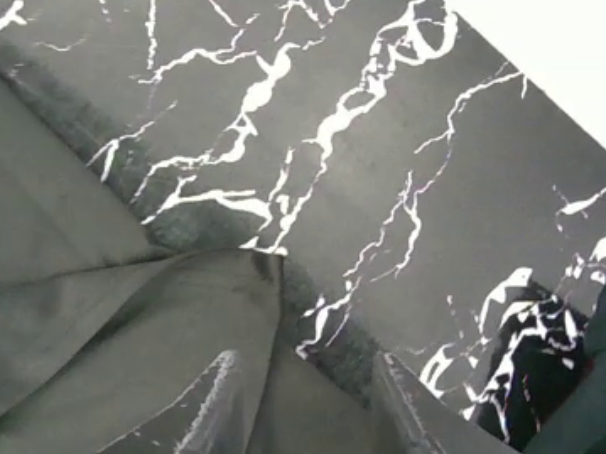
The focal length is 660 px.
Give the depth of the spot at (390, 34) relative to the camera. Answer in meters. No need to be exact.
approx. 0.30 m
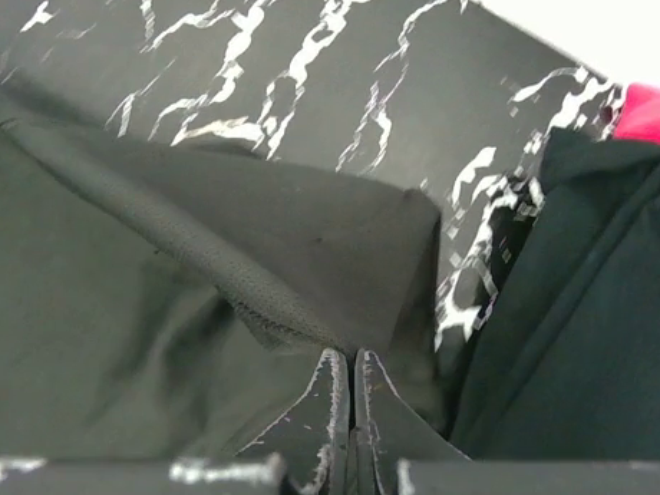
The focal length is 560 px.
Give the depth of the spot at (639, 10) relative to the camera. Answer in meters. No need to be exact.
approx. 0.26 m
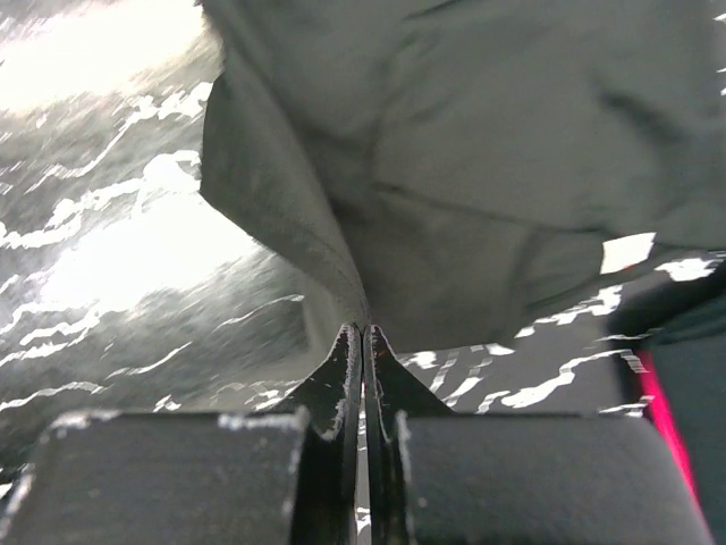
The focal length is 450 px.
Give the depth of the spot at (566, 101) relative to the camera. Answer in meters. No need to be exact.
approx. 0.28 m
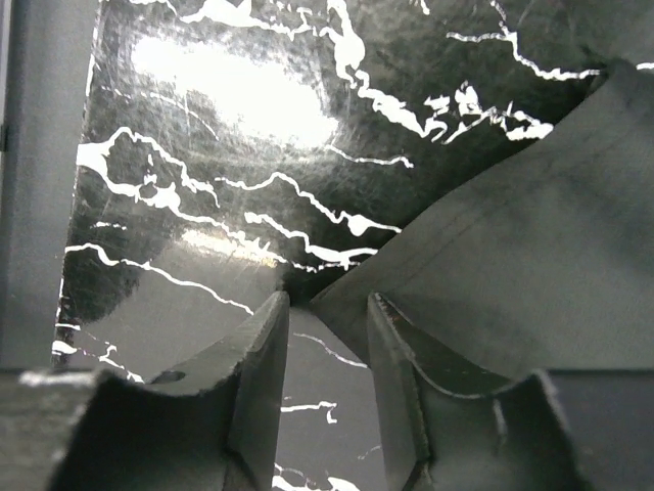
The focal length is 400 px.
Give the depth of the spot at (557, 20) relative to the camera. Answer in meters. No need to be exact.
approx. 0.12 m
